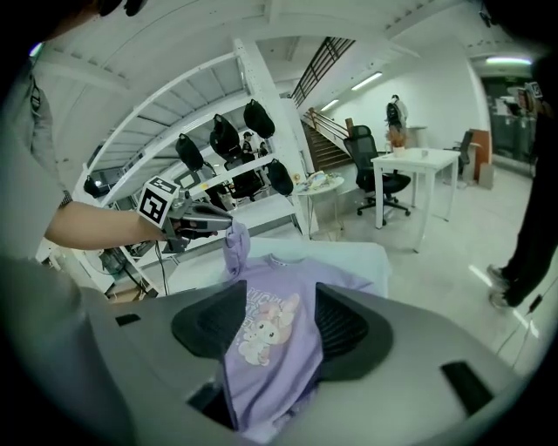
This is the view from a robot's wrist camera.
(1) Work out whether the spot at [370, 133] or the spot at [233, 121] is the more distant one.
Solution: spot at [370, 133]
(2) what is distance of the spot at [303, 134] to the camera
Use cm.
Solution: 291
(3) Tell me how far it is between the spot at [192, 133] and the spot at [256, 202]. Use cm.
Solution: 93
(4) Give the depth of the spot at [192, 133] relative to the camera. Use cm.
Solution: 76
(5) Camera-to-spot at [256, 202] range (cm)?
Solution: 148
